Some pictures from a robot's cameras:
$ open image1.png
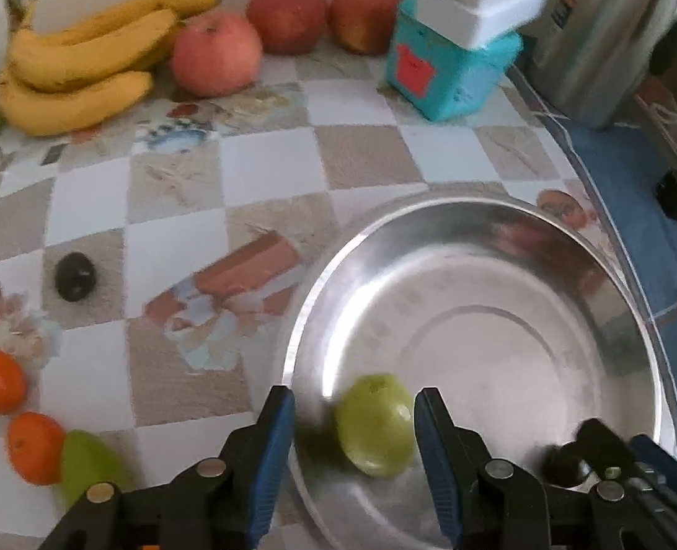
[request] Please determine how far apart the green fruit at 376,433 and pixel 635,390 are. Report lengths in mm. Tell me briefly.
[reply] Roughly 177 mm in a straight line.
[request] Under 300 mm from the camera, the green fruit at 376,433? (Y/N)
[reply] Y
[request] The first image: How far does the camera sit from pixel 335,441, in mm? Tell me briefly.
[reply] 175 mm.
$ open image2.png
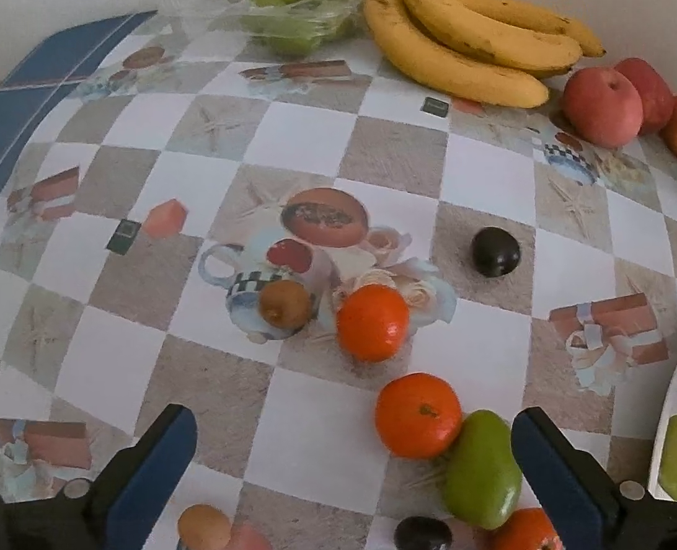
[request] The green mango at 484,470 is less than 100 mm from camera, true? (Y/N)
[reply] N
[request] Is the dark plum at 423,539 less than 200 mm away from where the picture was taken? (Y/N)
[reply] Y
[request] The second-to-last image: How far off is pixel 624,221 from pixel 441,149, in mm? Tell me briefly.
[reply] They're about 186 mm apart.
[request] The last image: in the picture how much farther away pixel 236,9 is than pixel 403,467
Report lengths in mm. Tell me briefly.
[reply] About 84 mm.
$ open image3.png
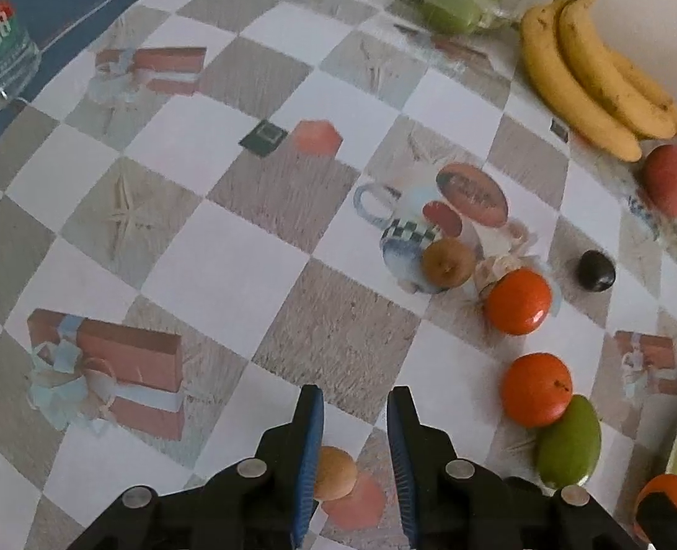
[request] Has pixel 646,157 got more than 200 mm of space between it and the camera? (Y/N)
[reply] Y
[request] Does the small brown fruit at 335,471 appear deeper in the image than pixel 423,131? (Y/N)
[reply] N
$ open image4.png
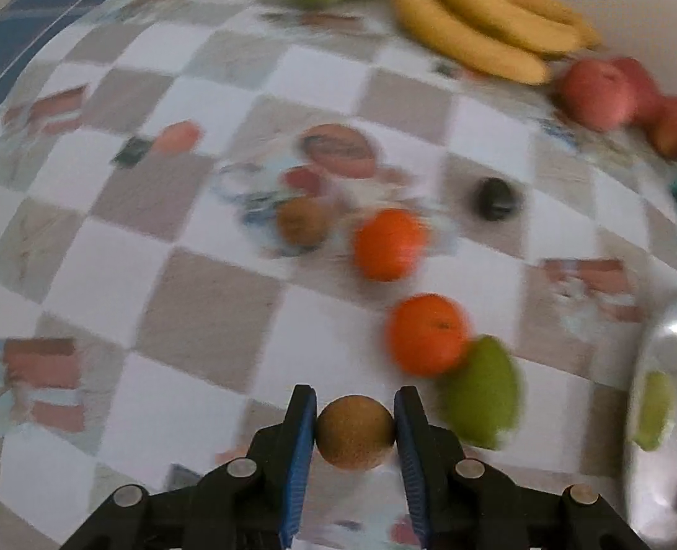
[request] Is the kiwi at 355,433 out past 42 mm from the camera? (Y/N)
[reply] Y
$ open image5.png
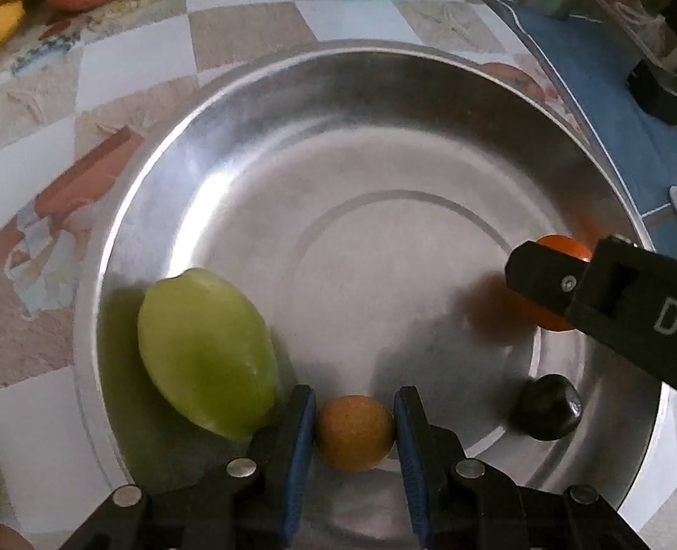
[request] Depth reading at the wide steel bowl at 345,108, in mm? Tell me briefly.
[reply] It's about 154 mm away.
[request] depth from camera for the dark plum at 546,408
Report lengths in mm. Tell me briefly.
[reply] Approximately 128 mm.
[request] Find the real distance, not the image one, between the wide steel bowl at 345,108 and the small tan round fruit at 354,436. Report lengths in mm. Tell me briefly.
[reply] roughly 129 mm
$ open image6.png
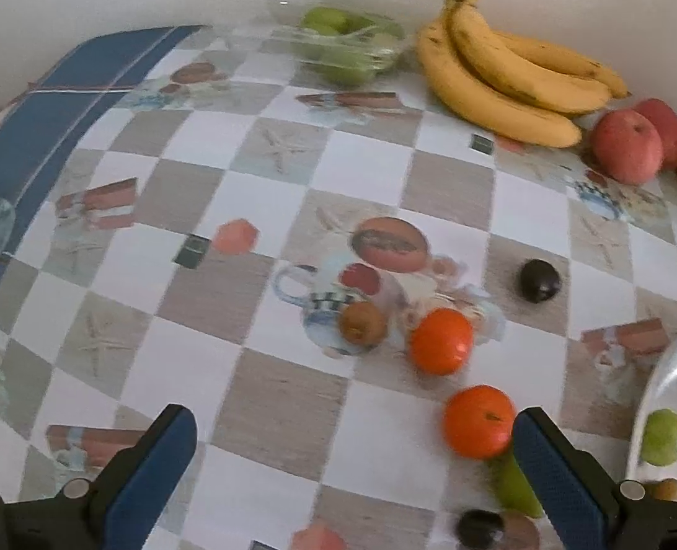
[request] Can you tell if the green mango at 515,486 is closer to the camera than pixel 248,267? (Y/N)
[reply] Y
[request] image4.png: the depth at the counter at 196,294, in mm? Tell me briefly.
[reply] 203 mm, roughly.
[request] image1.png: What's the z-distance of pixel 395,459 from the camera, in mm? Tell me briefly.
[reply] Maybe 153 mm.
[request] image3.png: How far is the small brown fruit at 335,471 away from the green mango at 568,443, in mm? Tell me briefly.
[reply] Straight line: 124 mm.
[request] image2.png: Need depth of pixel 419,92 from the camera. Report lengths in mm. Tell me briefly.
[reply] Around 278 mm.
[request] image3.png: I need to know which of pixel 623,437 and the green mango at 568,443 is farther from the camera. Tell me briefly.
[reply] pixel 623,437
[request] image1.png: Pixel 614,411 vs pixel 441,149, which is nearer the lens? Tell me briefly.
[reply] Pixel 614,411 is closer.
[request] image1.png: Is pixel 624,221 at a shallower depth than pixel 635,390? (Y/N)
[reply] N
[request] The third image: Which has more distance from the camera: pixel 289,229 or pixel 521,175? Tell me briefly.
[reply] Pixel 521,175 is the farther one.
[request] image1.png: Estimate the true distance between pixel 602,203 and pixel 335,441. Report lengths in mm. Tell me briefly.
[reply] They're about 298 mm apart.
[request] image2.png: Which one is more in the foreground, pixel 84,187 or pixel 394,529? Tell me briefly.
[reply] That would be pixel 394,529.
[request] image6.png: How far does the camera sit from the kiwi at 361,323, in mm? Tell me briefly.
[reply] 203 mm from the camera.
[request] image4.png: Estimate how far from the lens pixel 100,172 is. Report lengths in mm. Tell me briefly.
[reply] The camera is 224 mm from pixel 100,172.
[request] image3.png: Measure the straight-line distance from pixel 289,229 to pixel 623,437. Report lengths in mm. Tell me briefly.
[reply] Just about 267 mm.
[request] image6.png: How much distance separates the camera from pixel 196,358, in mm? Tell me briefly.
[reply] Roughly 216 mm from the viewpoint.
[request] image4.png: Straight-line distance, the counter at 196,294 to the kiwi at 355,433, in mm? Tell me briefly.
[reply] Somewhere around 135 mm.
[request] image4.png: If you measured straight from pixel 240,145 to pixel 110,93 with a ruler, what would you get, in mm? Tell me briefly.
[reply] Roughly 138 mm in a straight line.
